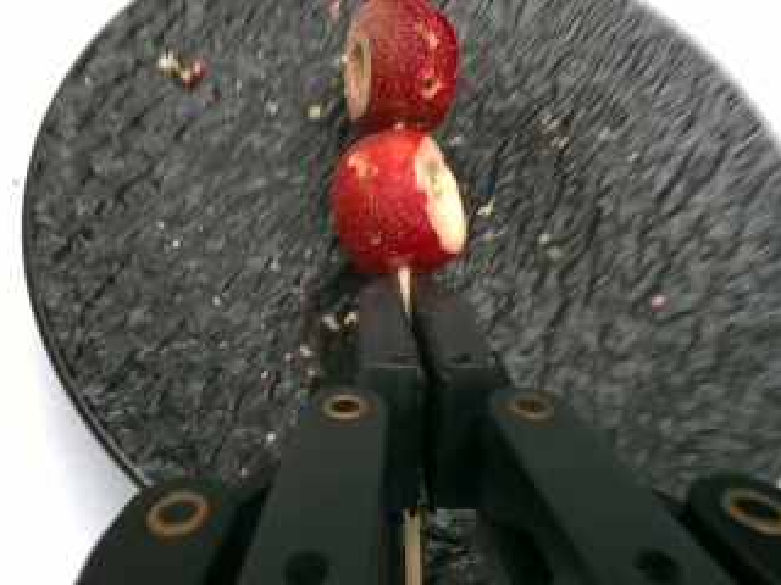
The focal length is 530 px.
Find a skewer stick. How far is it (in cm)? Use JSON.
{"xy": [411, 517], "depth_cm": 8.6}
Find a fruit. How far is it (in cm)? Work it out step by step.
Pixel: (396, 210)
Edges: (393, 129), (402, 266)
Apparent span = sqrt((402 - 393)^2 + (266 - 129)^2) = 137 px
True span ≈ 2.7 cm
Distance = focal length * true span / apparent span = 530 * 2.7 / 137 = 10.4 cm
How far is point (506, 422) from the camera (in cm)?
6.7
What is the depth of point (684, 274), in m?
0.15
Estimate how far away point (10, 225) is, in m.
0.14
